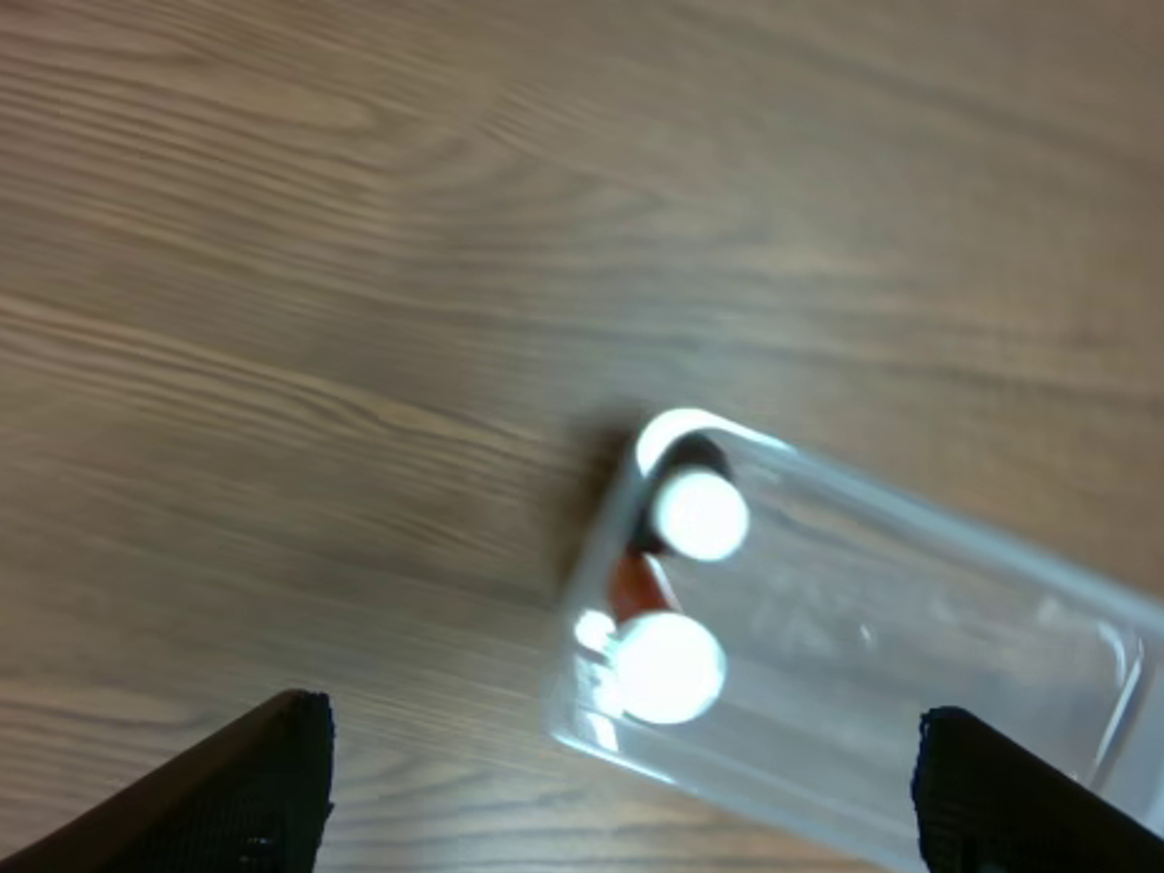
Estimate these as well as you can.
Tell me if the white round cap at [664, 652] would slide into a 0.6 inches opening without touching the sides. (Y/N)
N.
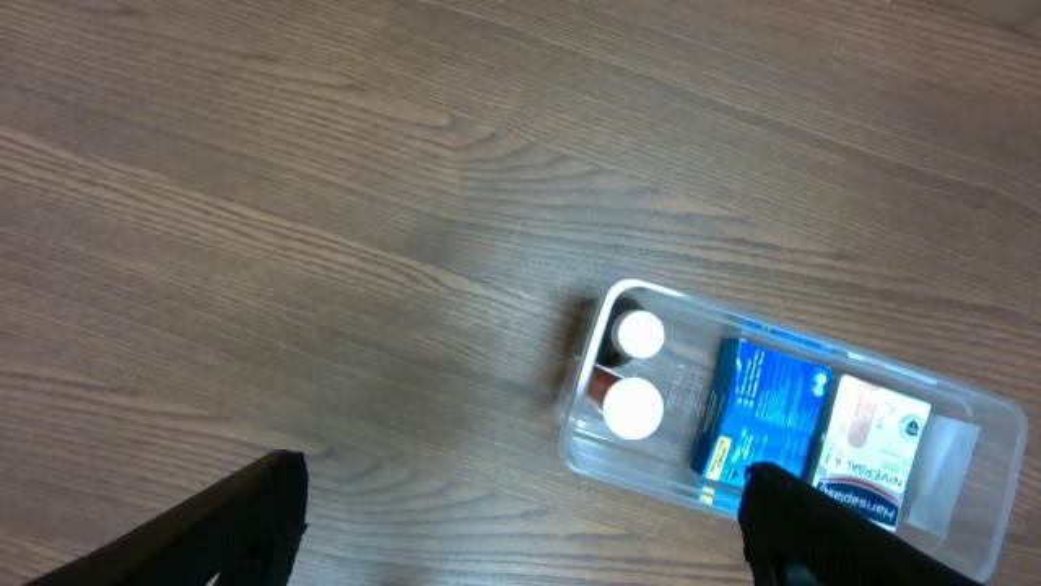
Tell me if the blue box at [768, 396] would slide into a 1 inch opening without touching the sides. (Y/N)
N.
